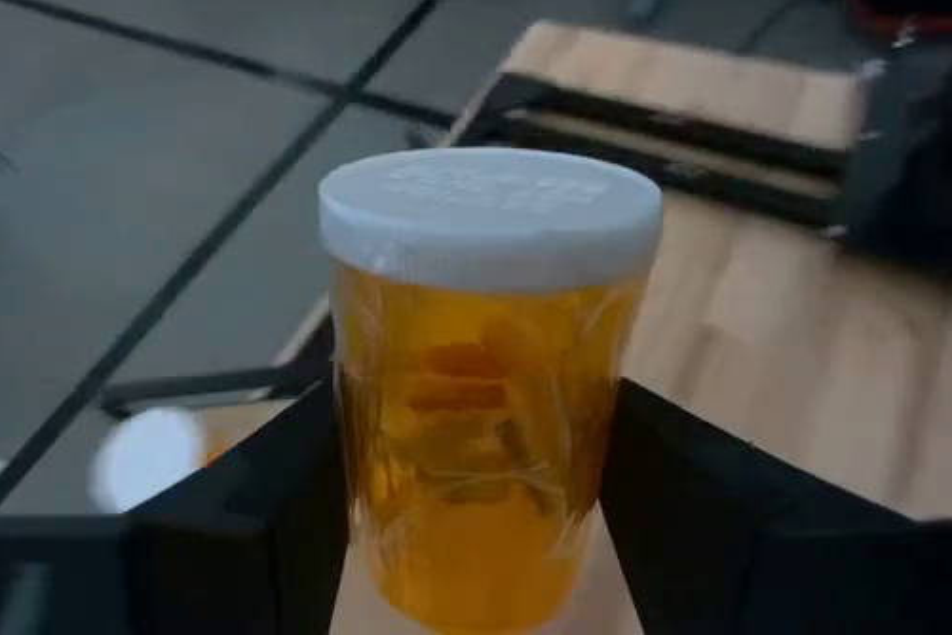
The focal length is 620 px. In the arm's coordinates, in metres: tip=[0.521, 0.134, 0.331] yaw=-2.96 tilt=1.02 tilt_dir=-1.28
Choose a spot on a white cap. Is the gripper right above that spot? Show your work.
White cap: pixel (491, 221)
Going straight down, the gripper lands at: (480, 405)
Offset right in the picture ≈ 0.007 m
Offset up in the picture ≈ -0.003 m
Picture right, in the arm's axes = (cos(yaw), sin(yaw)) = (cos(-2.96), sin(-2.96)) = (-0.984, -0.181)
Picture up, in the arm's axes = (-sin(yaw), cos(yaw)) = (0.181, -0.984)
Move = offset right * picture right + offset up * picture up = 0.007 * (-0.984, -0.181) + (-0.003) * (0.181, -0.984) = (-0.007, 0.002) m
New position = tip + move = (0.521, 0.134) + (-0.007, 0.002) = (0.514, 0.136) m
Distance to move = sqrt((-0.007)^2 + 0.002^2) = 0.007 m
Lined up (within 0.02 m)? 0.007 < 0.02, so yes
